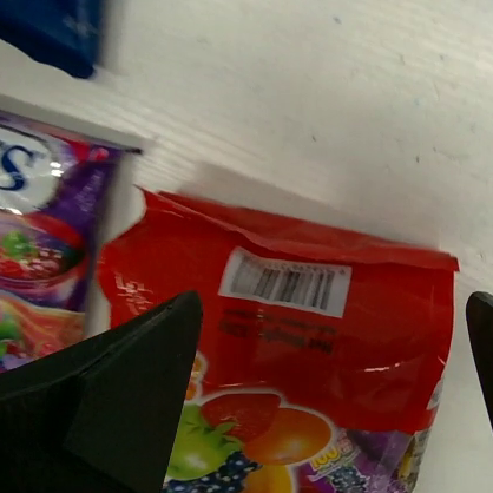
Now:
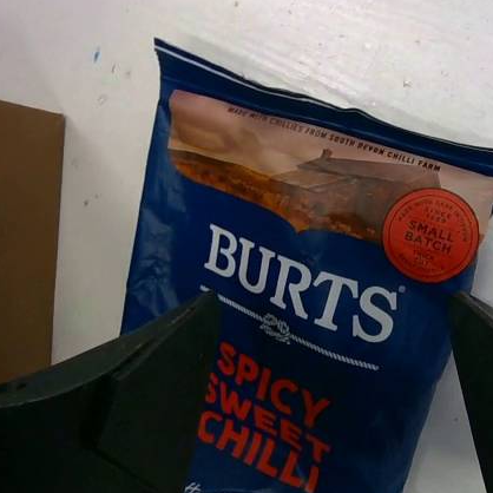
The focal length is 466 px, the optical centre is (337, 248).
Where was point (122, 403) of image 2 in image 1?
on the gripper
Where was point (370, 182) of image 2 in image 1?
out of view
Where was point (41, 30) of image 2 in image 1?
out of view
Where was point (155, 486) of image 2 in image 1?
on the gripper
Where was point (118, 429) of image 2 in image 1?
on the gripper
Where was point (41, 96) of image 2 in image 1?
out of view
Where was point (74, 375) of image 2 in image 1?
on the gripper
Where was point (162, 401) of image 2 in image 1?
on the gripper
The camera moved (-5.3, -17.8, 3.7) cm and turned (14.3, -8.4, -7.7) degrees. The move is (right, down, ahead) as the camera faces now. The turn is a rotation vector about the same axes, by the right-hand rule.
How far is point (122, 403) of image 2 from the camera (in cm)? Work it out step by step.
Same point in image 1: it moves with the camera, so can't triangulate
Depth by eye ~ 8.2 cm
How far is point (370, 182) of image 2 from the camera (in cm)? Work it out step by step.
Same point in image 1: out of view, so can't triangulate
Depth by eye ~ 14.9 cm
